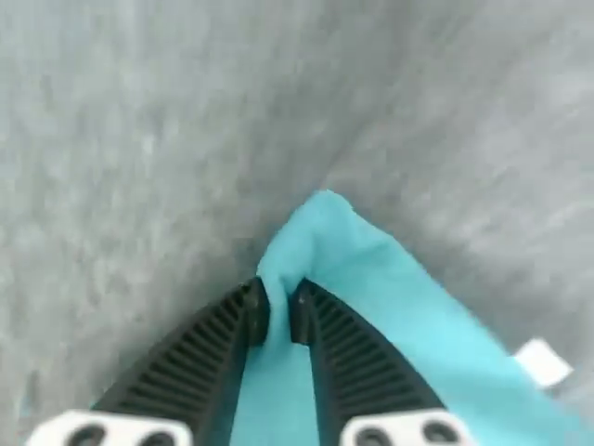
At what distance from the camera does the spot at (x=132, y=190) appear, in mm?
146 mm
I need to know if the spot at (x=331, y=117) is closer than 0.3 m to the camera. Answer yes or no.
yes
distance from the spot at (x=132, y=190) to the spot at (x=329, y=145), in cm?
7.1 cm
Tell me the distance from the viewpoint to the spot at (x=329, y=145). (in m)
0.152 m
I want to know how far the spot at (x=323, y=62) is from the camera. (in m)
0.148 m
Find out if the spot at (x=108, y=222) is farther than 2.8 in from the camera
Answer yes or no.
yes
